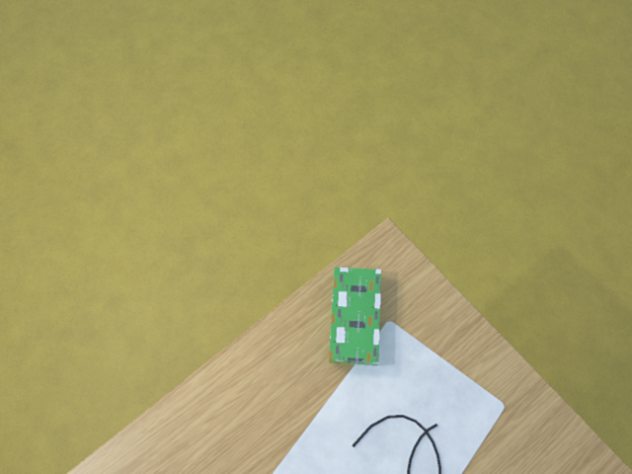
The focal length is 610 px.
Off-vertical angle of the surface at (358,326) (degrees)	90
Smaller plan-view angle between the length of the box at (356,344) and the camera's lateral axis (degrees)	86
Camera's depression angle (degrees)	68
